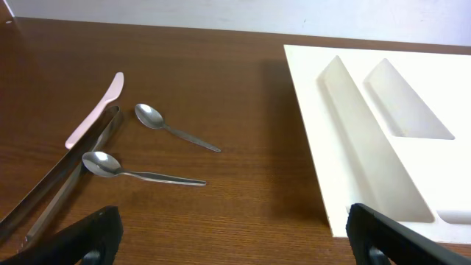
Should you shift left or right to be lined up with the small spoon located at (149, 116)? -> left
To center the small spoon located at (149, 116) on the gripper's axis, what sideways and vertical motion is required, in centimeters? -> 11.9 cm to the left / 5.2 cm down
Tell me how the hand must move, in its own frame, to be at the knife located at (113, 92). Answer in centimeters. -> 19.7 cm to the left / 3.7 cm down / 30.0 cm forward
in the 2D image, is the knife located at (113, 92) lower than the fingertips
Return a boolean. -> false
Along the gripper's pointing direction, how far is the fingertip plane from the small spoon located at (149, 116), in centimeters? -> 23.3 cm
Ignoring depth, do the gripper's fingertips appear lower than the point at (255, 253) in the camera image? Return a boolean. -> false
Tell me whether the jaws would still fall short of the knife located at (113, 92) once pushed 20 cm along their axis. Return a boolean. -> true
